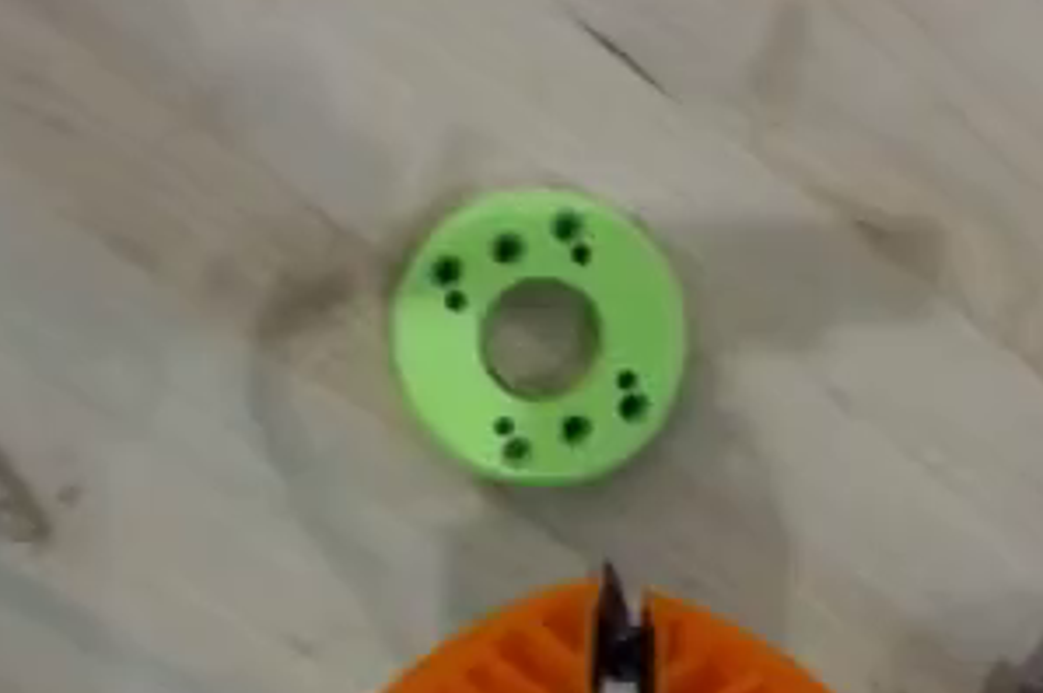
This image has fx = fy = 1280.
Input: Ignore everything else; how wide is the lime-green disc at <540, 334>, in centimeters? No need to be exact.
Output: 9 cm
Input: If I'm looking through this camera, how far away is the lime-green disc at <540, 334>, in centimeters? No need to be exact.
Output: 41 cm
